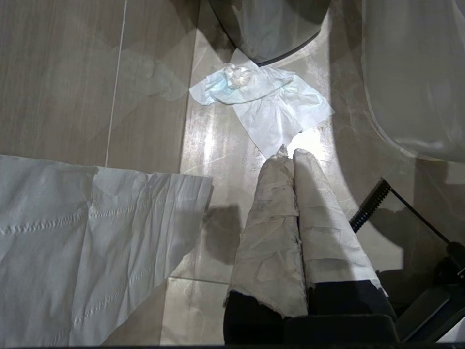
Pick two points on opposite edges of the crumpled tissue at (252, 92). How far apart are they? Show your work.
Physical span ≈ 20.3 cm
Edge pixels: (222, 68), (300, 131)
Span in the image = sqrt((300 - 222)^2 + (131 - 68)^2) = 100 px
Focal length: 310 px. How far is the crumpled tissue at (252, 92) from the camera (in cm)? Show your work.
Depth = focal length * physical span / span in the image = 310 * 20.3 / 100 = 62.9 cm
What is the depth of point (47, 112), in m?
0.273
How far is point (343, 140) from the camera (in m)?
0.641
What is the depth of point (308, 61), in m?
0.645
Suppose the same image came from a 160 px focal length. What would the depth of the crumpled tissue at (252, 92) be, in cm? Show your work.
Depth = focal length * physical span / span in the image = 160 * 20.3 / 100 = 32.5 cm
